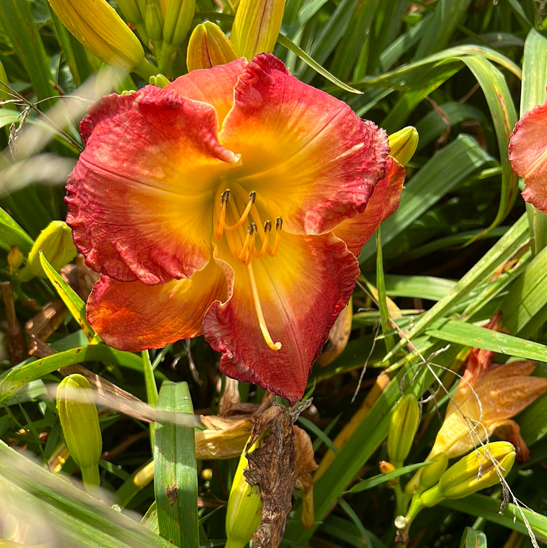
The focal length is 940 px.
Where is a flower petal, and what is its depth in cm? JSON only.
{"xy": [146, 185], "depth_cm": 36.4}
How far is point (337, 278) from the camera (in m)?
0.40
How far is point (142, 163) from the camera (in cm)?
36.1
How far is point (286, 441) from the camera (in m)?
0.39
